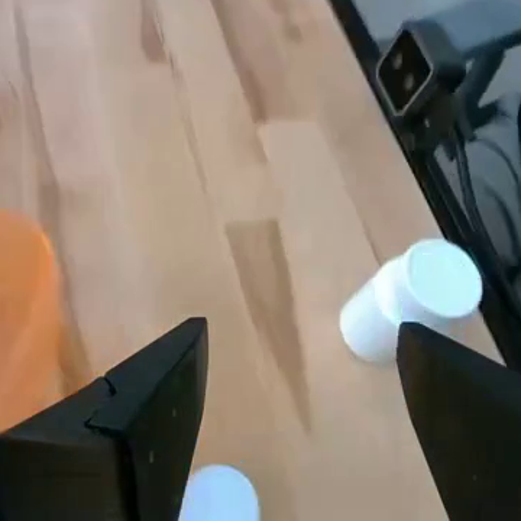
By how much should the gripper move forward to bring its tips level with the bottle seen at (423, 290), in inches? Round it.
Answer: 3
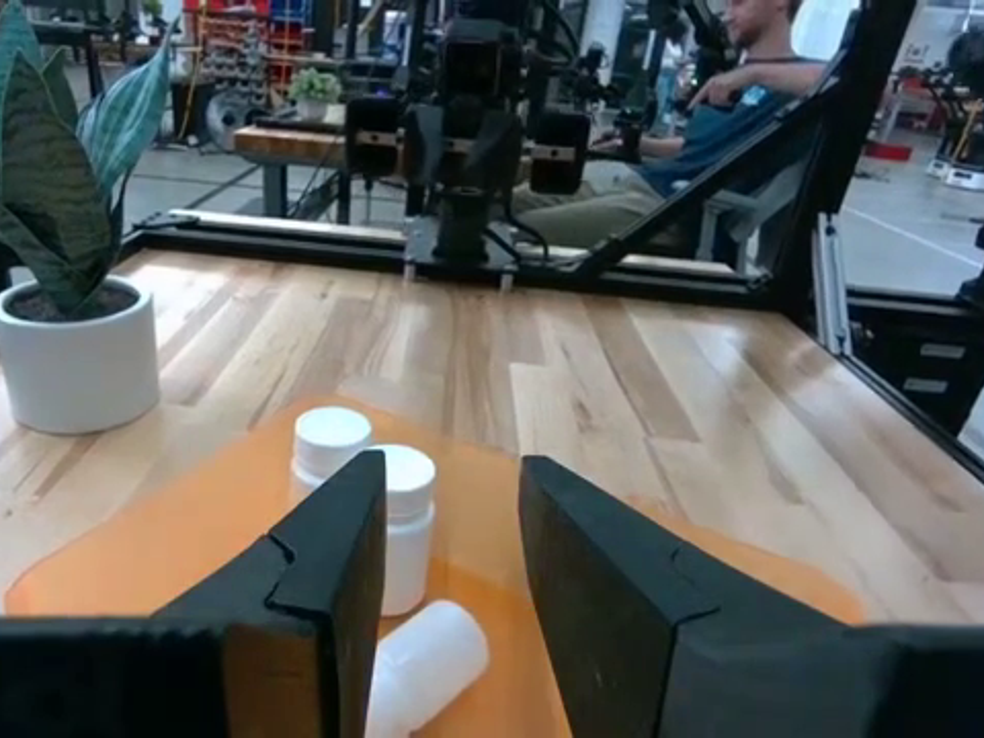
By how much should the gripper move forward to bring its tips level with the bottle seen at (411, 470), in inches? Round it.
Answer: 6
